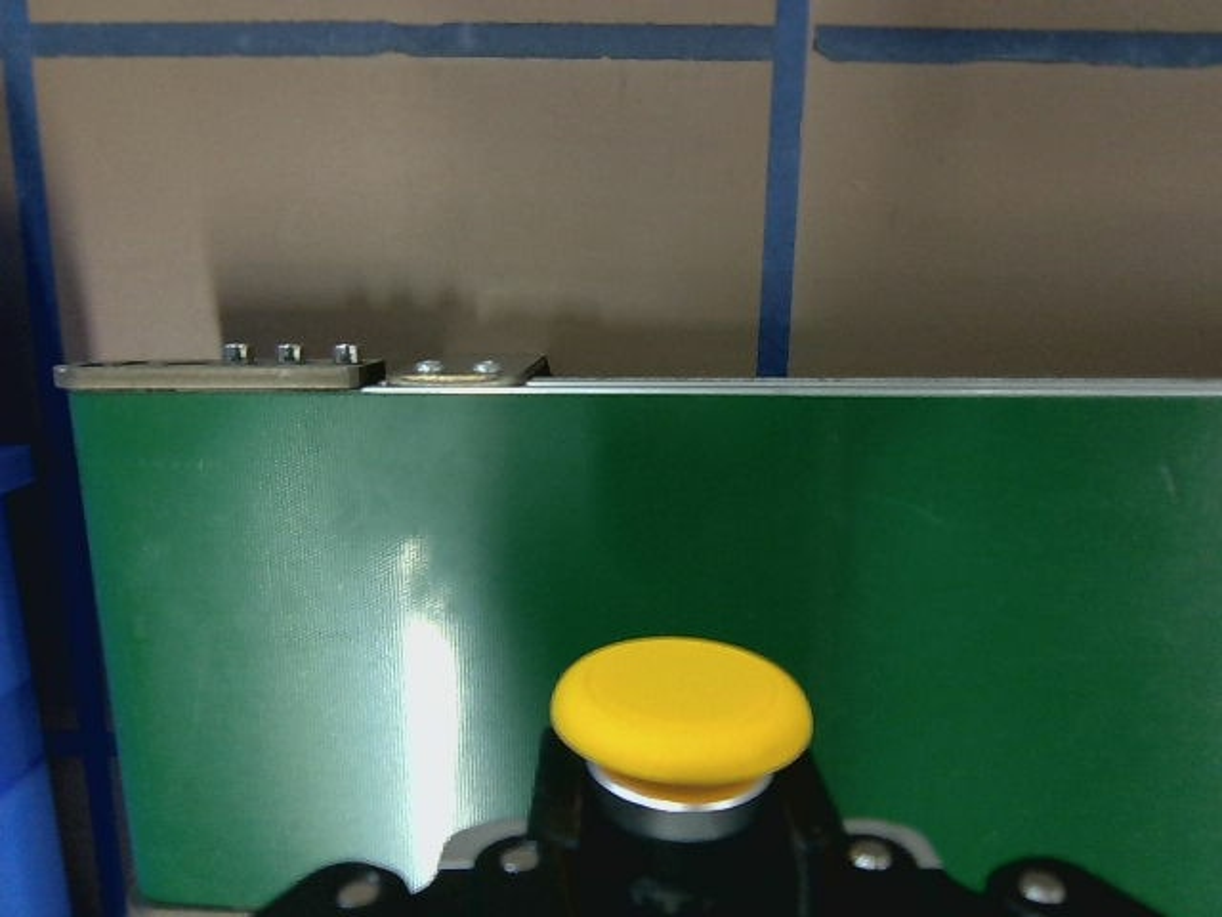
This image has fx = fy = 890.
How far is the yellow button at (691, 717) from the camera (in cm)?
13.3
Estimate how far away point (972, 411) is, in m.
0.22
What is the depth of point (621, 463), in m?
0.22
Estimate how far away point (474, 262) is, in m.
0.28
